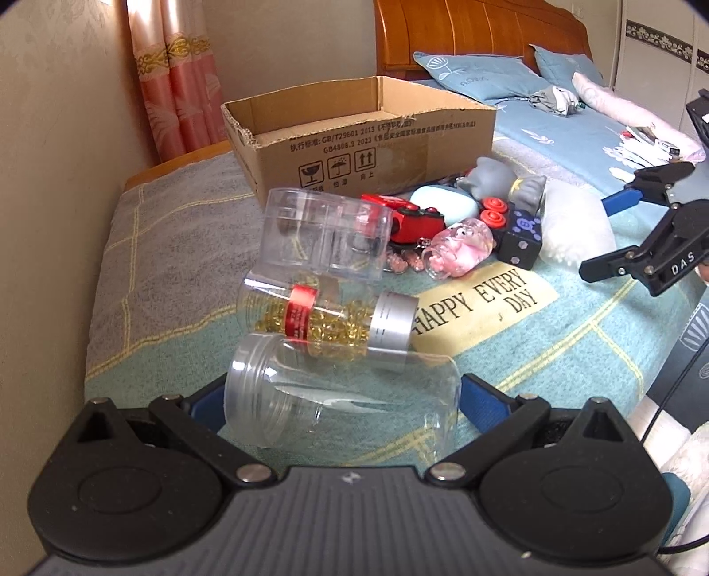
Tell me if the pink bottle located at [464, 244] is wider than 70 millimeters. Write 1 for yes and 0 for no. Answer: 0
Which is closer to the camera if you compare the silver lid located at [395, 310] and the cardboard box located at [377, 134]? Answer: The silver lid
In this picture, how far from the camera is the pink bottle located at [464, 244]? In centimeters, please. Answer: 21.1 centimeters
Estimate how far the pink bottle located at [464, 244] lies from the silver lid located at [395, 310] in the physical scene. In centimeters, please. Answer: 9.1 centimeters
